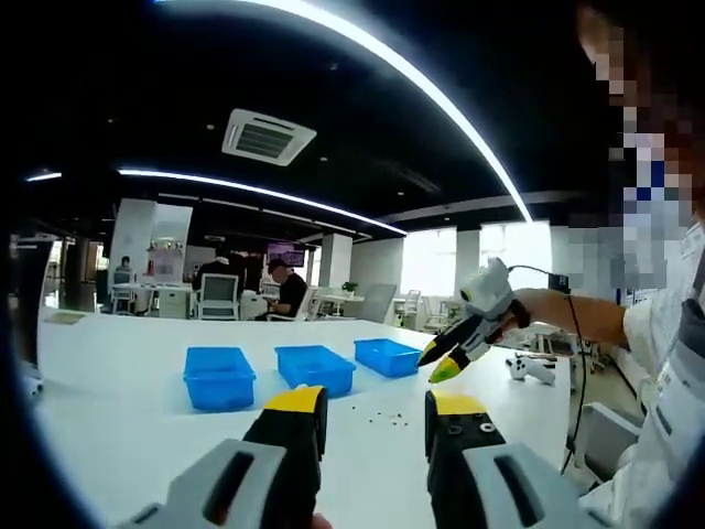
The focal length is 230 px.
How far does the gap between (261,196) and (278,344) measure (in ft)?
13.390

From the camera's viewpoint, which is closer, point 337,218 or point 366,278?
point 337,218

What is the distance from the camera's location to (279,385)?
1.358 feet

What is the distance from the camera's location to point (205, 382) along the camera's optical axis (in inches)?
10.35

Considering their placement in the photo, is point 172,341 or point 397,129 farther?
point 397,129

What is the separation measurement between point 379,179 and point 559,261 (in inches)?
140.05

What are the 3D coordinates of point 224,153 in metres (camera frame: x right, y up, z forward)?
(-1.886, 1.695, 2.244)

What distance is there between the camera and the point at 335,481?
0.180 metres

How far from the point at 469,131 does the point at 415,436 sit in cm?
238.5

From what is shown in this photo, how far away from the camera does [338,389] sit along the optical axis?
41.0cm

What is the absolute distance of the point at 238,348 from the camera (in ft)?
1.421

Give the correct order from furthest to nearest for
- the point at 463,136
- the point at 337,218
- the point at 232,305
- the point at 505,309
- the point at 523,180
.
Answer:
the point at 337,218
the point at 523,180
the point at 232,305
the point at 463,136
the point at 505,309

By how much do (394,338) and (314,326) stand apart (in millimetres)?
390

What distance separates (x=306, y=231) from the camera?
5.541 metres

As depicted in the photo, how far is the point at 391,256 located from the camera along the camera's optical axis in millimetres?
5227

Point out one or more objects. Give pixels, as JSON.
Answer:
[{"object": "white table", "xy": [121, 430]}]

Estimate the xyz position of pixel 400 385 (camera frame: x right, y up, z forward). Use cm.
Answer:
(7.1, -22.6, 47.9)

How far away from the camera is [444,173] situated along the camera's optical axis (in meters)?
2.905
